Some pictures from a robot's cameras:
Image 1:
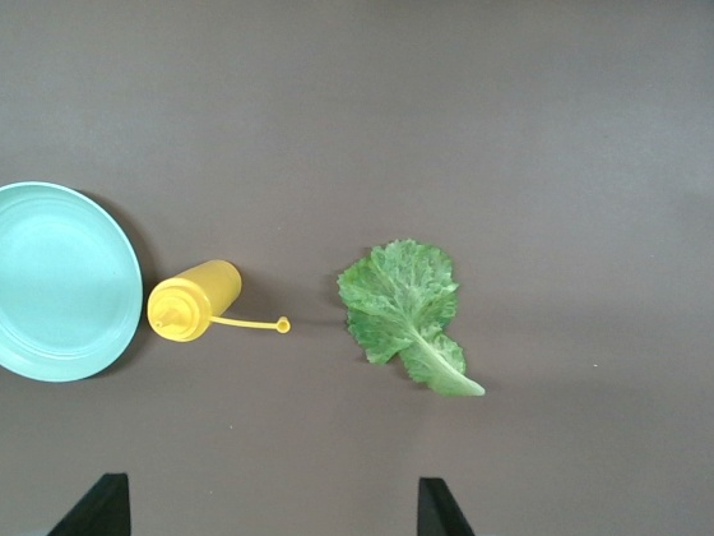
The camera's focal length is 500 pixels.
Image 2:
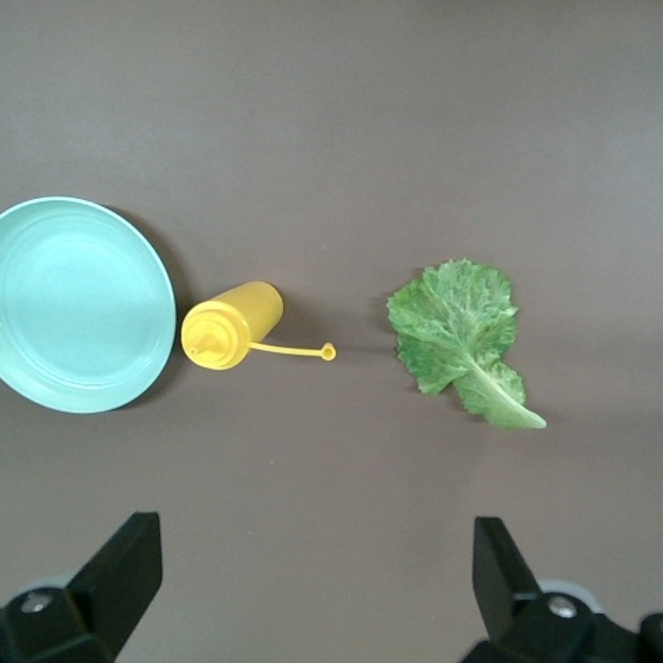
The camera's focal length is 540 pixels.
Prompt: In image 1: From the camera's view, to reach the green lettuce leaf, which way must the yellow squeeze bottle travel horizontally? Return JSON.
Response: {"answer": "right"}

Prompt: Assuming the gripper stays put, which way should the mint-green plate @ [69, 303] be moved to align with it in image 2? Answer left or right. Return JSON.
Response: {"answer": "right"}

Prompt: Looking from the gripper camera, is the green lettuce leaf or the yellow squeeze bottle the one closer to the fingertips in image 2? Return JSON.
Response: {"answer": "yellow squeeze bottle"}

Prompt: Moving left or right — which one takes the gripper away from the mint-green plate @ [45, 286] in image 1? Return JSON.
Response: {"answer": "right"}

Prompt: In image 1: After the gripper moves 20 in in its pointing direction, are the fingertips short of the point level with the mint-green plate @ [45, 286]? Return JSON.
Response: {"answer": false}

